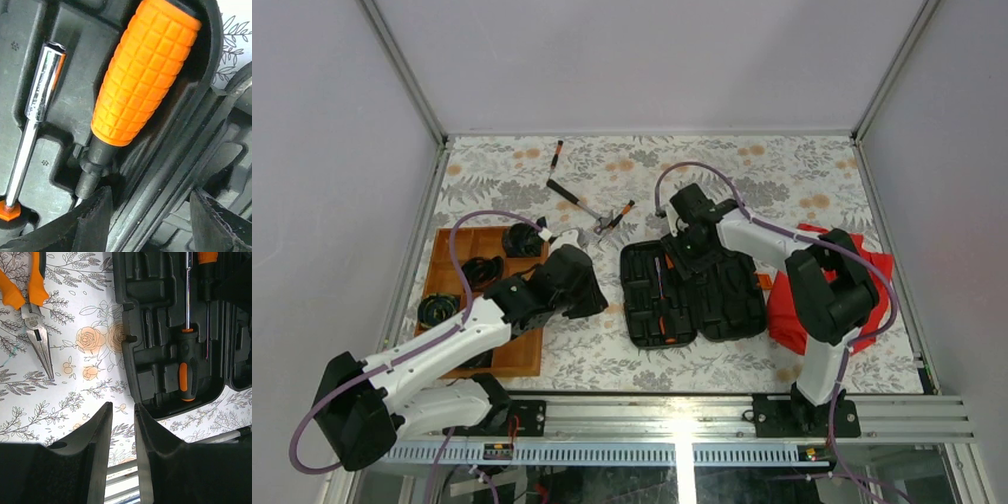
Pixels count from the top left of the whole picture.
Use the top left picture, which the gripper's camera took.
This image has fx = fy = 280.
**Question:** Is the orange-handled driver at (141,69) nearer the camera than the steel-shafted driver at (36,119), or is it the reverse?
**Answer:** The orange-handled driver sits closer.

**Question:** To grasp the orange-handled driver at (141,69), what opening width is needed?
**Answer:** About 0.023 m across.

**Question:** I'd like to know the distance between the orange-handled driver at (141,69) and the steel-shafted driver at (36,119).
**Answer:** roughly 0.055 m

